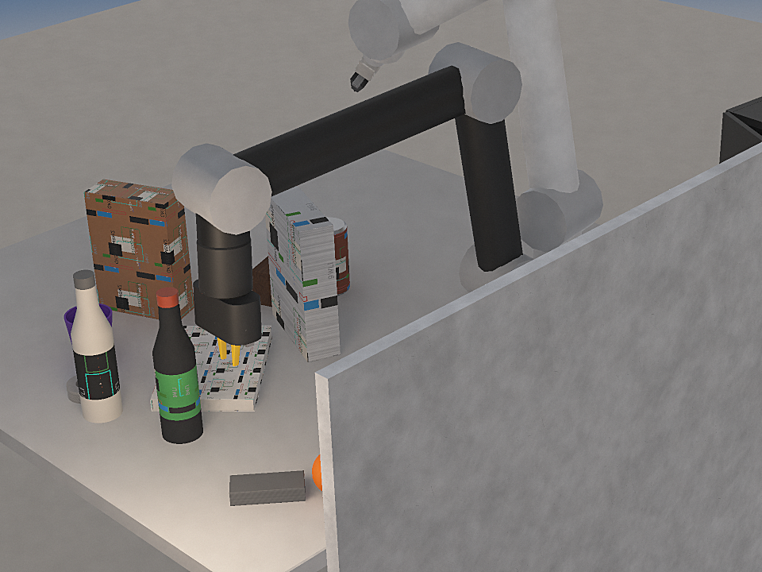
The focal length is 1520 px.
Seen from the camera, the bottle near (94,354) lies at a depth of 2.19 m.
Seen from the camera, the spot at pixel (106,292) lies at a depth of 2.54 m.
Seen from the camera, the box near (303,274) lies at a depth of 2.31 m.
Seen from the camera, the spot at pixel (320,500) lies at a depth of 2.05 m.
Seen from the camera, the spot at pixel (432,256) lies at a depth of 2.70 m.
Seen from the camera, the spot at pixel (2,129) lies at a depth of 5.94 m.
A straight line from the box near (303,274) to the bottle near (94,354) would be 0.34 m long.
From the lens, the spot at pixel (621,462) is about 2.06 m away.
